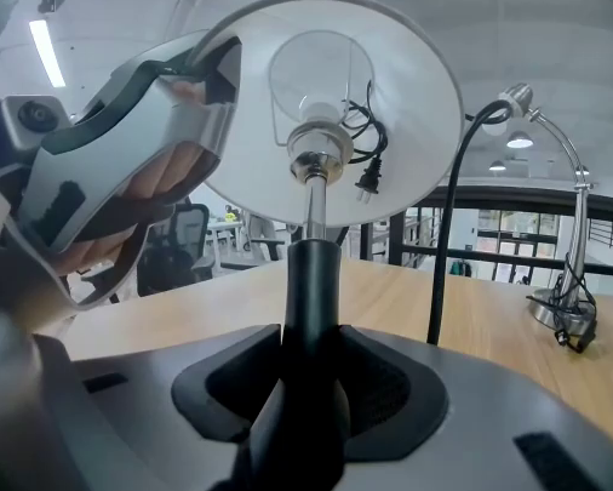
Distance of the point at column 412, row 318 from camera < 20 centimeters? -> No.
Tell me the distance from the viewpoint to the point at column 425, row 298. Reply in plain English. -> 34.7 centimeters, roughly.
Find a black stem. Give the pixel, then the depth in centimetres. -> column 309, row 303, 9.7 centimeters
